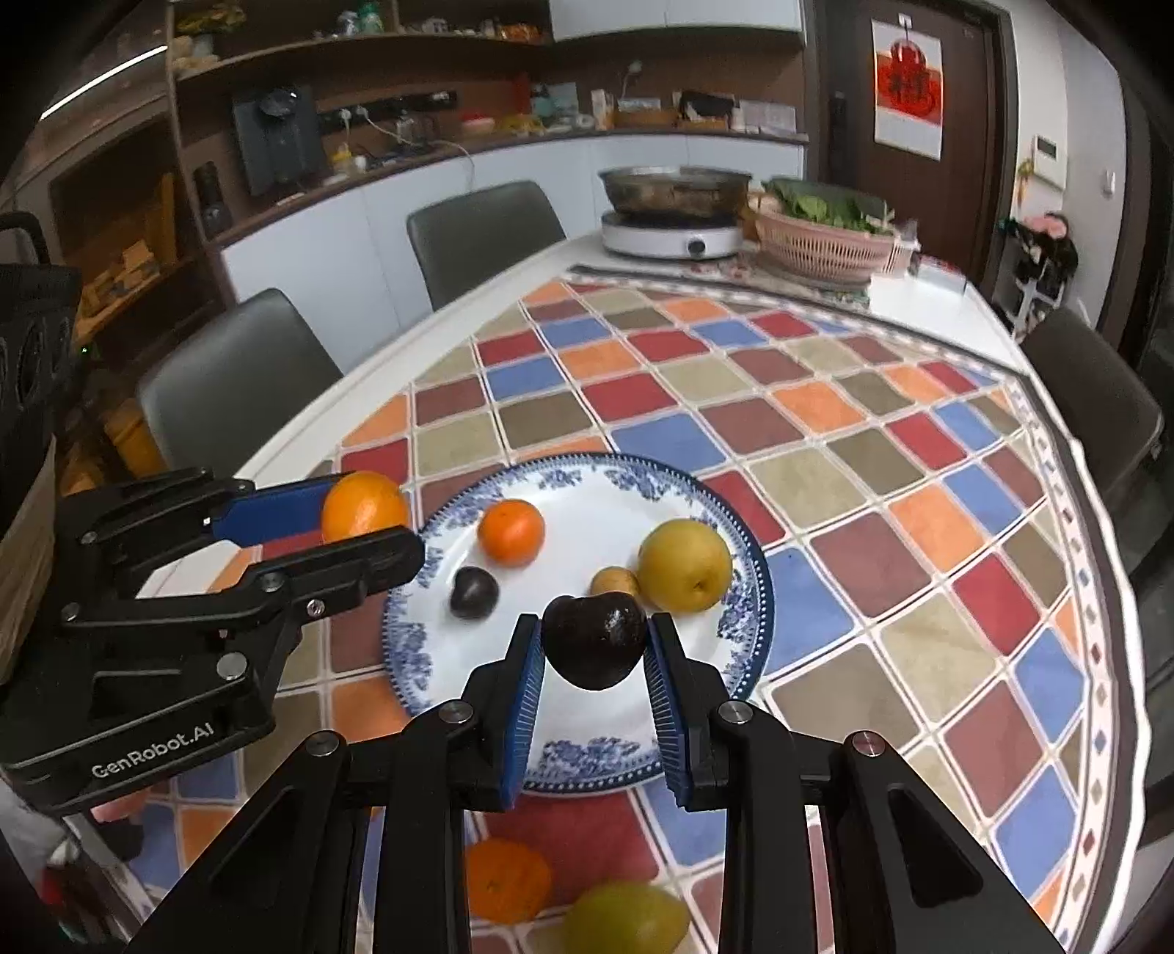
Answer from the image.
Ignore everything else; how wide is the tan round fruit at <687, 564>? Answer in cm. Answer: 4.7 centimeters
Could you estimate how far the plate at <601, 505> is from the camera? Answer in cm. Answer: 29.3 centimeters
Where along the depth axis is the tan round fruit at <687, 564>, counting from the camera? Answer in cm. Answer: 21.3 centimeters
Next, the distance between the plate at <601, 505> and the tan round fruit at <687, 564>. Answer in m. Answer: 0.094 meters
